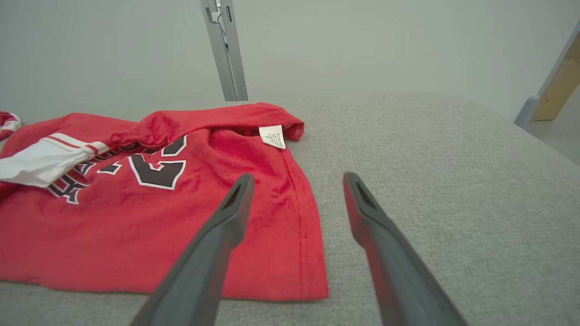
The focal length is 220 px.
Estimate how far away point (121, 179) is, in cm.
20.4
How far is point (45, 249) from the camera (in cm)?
17.6
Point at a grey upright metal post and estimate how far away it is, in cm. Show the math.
Position in the image: (224, 49)
Opposite edges: (213, 52), (239, 47)
Span in pixels = sqrt((239 - 213)^2 + (52 - 47)^2) = 26 px
Actual span: about 7.6 cm
Distance = focal length * actual span / span in pixels = 220 * 7.6 / 26 = 64.3 cm
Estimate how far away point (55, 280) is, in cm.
15.9
